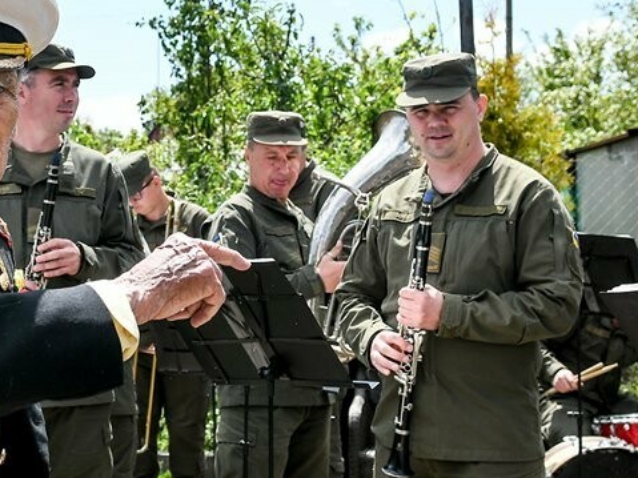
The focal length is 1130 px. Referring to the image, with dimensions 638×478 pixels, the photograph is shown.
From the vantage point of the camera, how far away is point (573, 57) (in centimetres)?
3865

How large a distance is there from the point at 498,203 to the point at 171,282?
2.46 metres

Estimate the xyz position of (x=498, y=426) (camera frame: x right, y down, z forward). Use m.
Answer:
(0.63, 0.66, 4.04)

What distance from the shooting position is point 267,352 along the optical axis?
4.48 meters

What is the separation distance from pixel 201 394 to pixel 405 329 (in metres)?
4.18

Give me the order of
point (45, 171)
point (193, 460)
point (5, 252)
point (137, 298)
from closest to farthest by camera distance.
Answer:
point (137, 298), point (5, 252), point (45, 171), point (193, 460)

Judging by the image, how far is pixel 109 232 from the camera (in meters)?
5.10

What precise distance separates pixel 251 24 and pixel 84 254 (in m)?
7.04

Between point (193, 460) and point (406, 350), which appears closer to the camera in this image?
point (406, 350)

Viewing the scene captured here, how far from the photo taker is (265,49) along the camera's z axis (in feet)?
37.3

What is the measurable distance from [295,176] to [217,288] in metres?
3.88

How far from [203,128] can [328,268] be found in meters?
5.65

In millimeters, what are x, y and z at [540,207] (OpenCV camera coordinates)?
(807, -117, 4193)

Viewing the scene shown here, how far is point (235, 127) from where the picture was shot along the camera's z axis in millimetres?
11033

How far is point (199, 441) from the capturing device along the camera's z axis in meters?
8.10

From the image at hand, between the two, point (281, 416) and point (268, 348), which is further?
point (281, 416)

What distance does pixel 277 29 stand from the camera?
11.4 meters

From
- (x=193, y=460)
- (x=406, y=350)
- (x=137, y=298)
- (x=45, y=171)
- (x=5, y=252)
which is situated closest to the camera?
(x=137, y=298)

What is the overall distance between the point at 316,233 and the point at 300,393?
0.91 metres

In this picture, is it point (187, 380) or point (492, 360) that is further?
point (187, 380)

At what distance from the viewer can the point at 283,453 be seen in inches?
211

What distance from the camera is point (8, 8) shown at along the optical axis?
216 cm

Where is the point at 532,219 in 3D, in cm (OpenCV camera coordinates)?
(78, -7, 420)
